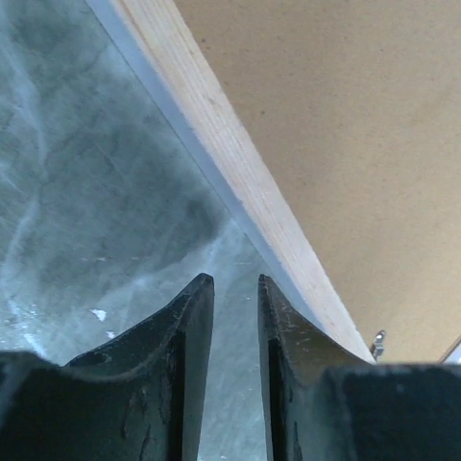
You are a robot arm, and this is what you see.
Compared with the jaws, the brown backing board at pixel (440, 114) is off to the right.
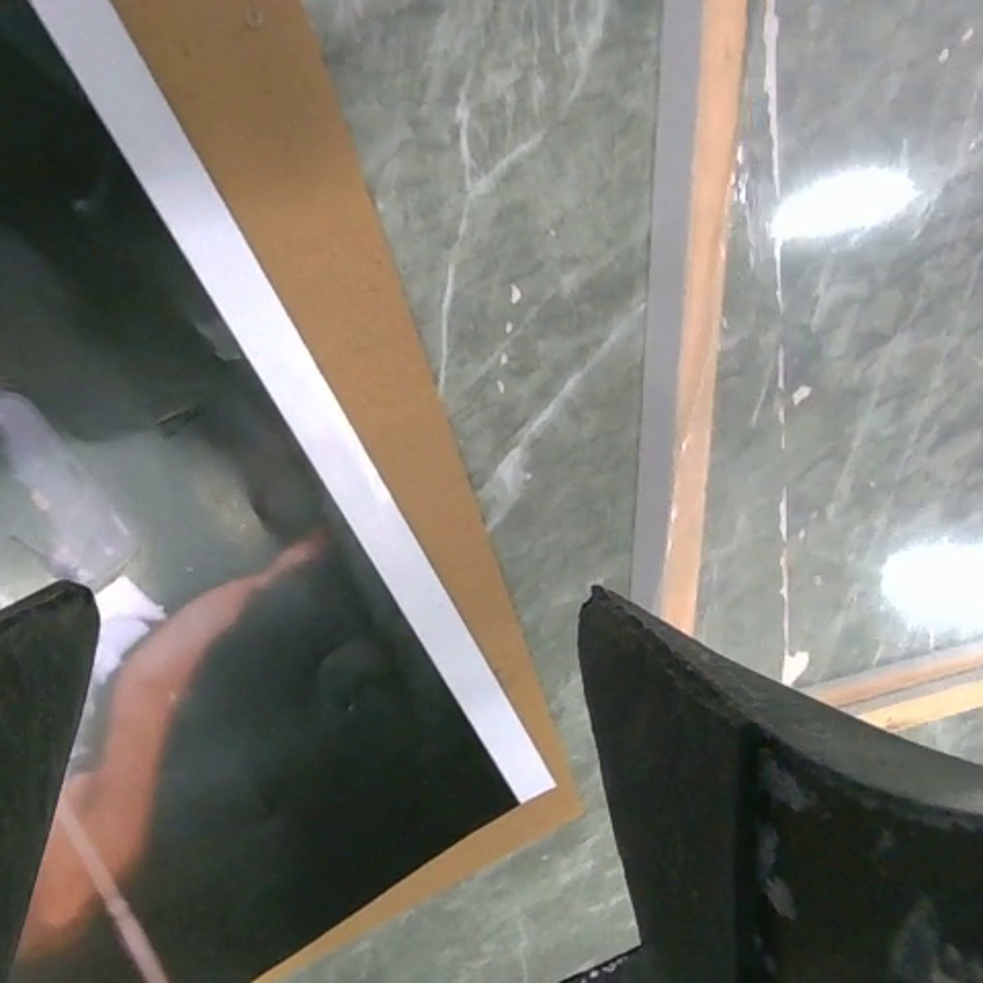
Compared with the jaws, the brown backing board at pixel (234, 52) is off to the left.
